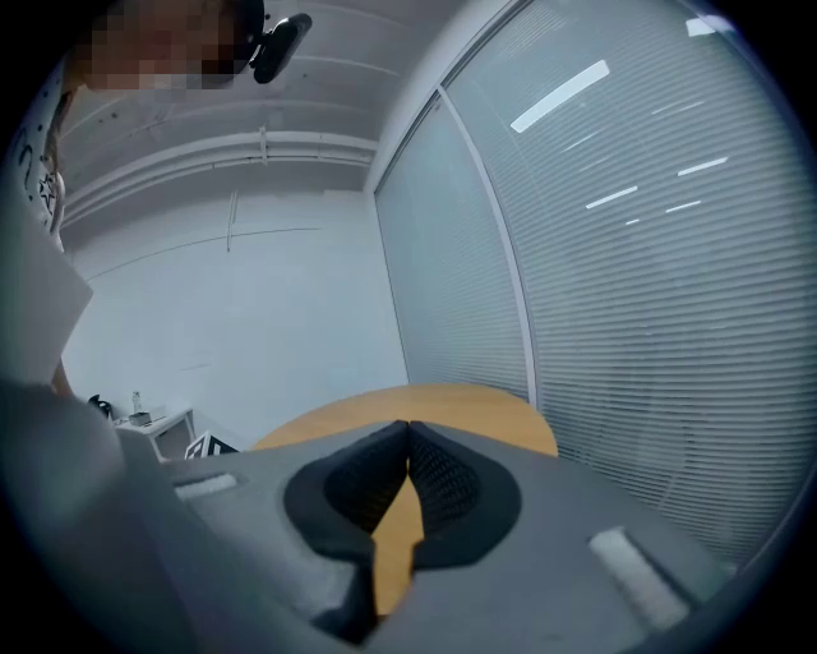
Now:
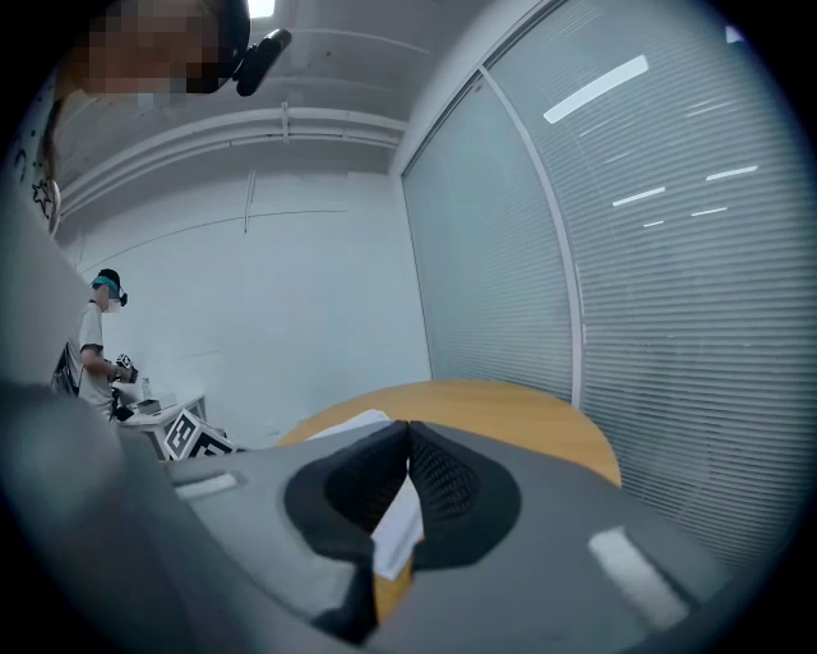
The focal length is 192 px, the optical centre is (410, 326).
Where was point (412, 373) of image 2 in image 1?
[388, 379]
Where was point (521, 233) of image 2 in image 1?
[473, 243]
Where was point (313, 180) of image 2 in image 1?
[291, 200]
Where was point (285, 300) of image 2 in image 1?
[266, 315]
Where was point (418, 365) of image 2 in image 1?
[393, 372]
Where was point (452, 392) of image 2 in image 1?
[417, 394]
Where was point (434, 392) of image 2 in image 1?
[401, 395]
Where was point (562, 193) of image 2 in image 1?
[506, 203]
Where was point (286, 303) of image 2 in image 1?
[268, 318]
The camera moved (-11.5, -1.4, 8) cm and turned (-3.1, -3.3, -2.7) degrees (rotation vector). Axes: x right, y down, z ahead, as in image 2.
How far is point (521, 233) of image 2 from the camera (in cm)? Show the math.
In image 1: (473, 243)
Lens distortion: too large to triangulate
Estimated depth: about 70.2 cm
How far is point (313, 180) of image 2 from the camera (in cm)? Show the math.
In image 1: (291, 200)
Lens distortion: too large to triangulate
Estimated depth: about 148.2 cm
